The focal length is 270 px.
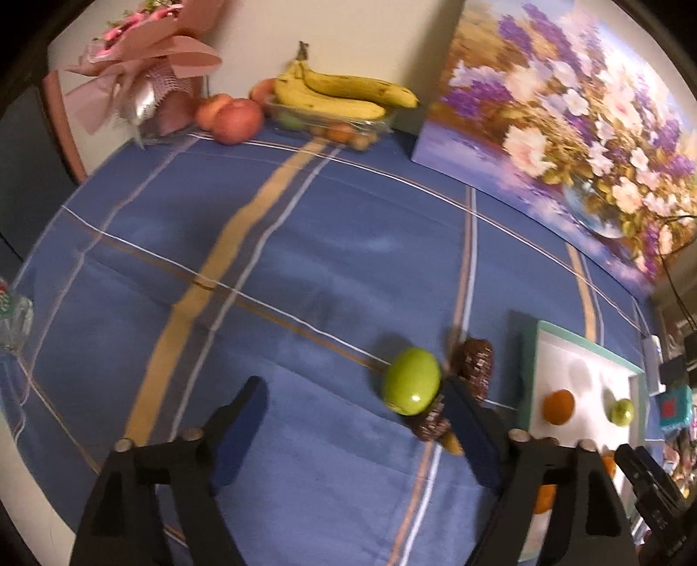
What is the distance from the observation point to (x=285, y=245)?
24.1 cm

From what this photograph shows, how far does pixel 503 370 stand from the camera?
220 millimetres

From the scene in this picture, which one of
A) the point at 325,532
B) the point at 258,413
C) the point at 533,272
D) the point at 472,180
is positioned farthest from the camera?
the point at 472,180

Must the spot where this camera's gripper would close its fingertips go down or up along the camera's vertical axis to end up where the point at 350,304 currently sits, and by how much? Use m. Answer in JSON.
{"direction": "up", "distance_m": 0.037}

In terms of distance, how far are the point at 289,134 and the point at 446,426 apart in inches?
16.48

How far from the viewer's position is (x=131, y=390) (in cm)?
16.0

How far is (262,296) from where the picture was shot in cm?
21.7

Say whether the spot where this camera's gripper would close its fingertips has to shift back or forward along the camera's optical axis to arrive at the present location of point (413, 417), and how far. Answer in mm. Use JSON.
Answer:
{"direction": "forward", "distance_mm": 45}

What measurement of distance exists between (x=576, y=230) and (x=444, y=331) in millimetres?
335

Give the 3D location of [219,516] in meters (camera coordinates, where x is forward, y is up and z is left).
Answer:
(0.040, -0.047, 0.030)

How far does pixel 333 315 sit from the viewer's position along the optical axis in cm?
21.9

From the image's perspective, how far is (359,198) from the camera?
284 mm

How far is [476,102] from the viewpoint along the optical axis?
0.248 m

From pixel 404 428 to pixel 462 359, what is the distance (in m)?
0.072

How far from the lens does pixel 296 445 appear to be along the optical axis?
0.170m

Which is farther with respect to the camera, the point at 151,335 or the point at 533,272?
the point at 533,272

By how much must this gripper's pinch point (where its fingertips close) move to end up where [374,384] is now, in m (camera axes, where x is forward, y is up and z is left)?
(0.069, -0.026, -0.017)

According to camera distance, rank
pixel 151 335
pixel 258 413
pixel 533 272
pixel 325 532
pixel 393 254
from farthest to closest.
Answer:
pixel 533 272 > pixel 393 254 > pixel 151 335 > pixel 325 532 > pixel 258 413

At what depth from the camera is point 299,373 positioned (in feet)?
0.637

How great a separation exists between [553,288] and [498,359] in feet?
0.495

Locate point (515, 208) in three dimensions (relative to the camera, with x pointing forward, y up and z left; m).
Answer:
(0.337, 0.151, -0.251)

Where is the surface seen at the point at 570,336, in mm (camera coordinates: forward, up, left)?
(220, -33, -238)

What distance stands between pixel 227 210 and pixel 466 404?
27.9 cm

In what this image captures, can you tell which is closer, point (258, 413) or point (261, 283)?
point (258, 413)

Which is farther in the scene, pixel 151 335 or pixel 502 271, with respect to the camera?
pixel 502 271

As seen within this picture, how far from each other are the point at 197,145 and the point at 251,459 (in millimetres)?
424

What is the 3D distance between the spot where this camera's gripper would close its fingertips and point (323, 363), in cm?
7.4
